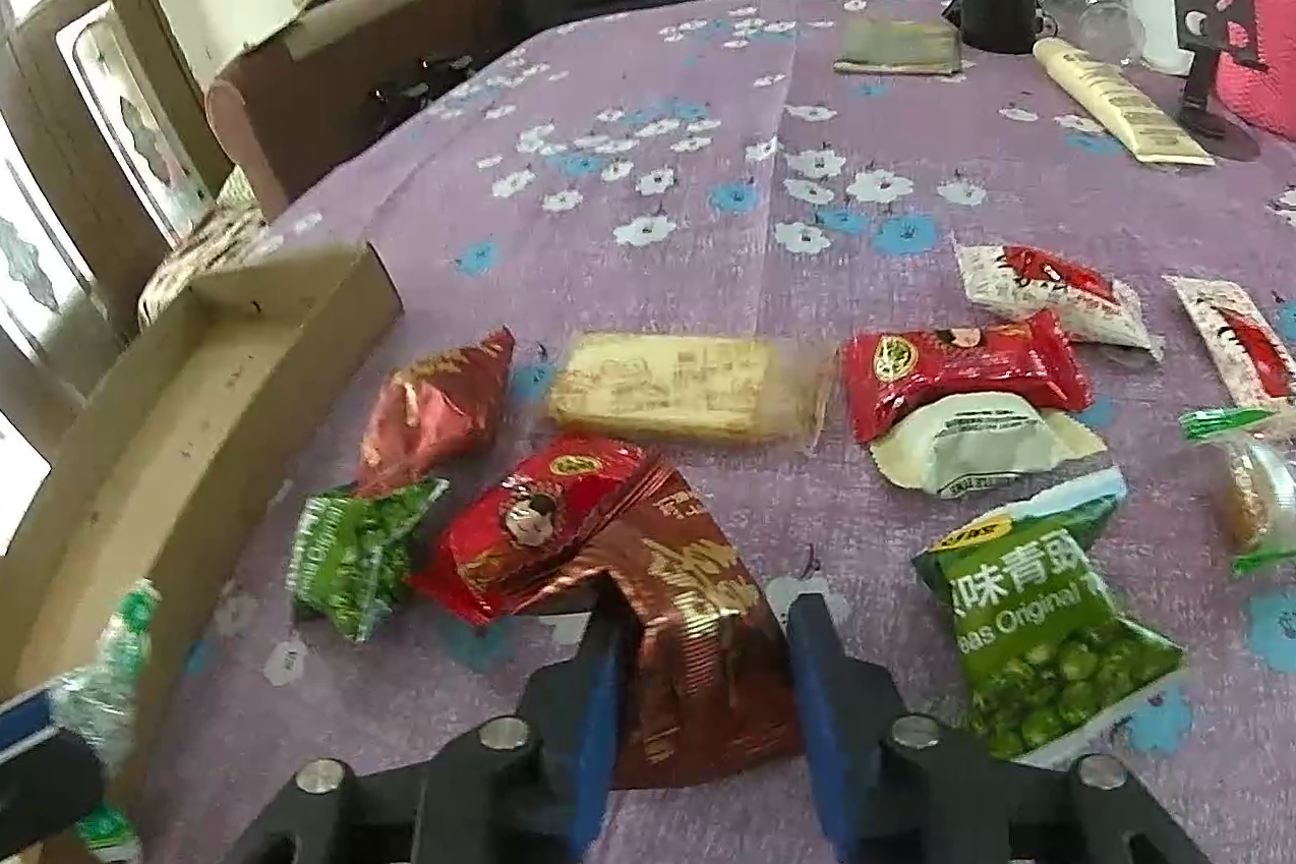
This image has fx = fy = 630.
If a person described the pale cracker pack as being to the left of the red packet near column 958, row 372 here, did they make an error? No.
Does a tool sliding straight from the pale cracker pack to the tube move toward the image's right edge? Yes.
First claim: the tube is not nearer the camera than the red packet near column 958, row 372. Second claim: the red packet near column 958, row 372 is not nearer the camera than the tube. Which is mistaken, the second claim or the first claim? The second claim.
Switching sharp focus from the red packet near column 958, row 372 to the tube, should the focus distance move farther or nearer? Farther.
